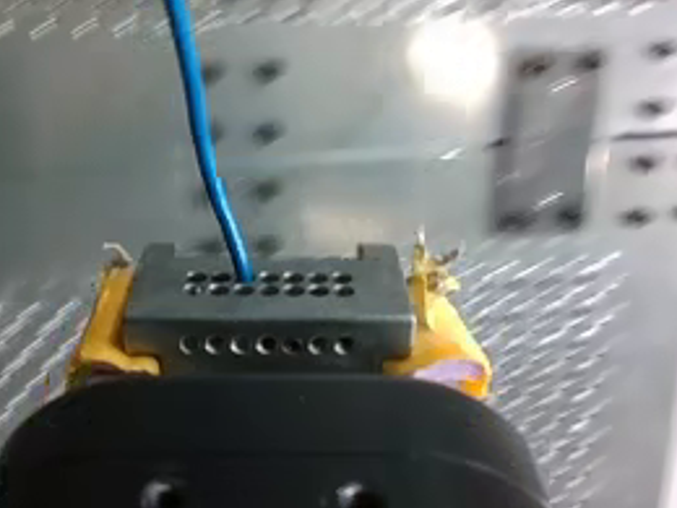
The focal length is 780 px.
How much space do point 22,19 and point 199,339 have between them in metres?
0.315

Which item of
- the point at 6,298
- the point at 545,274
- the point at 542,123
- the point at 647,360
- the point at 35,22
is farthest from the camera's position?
the point at 647,360

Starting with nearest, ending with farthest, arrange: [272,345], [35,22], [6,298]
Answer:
[272,345] → [35,22] → [6,298]

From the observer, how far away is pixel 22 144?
0.389m

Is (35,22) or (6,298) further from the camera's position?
(6,298)

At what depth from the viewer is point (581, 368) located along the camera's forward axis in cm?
49.1

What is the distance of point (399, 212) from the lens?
0.440 metres

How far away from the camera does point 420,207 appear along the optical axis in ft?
1.448

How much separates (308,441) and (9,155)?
0.356 metres

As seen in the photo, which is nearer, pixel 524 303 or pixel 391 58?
pixel 391 58

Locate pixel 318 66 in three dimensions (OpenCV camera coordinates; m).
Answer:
(-0.010, -0.097, 0.408)

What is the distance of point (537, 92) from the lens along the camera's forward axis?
1.415ft

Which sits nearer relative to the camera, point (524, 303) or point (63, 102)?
point (63, 102)

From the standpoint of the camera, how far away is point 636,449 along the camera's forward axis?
0.516m

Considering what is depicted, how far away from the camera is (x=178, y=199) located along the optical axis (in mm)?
413

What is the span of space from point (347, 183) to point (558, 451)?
222 millimetres

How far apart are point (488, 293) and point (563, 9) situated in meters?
0.159

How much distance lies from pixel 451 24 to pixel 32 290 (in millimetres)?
262

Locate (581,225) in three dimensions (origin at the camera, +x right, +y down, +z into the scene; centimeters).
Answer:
(13.7, -1.6, 45.9)

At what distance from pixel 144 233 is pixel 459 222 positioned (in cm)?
17.5

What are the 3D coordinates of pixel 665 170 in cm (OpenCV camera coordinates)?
(18.4, -4.7, 46.5)

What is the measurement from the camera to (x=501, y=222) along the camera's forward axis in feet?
1.485

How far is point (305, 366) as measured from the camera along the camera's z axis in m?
0.121
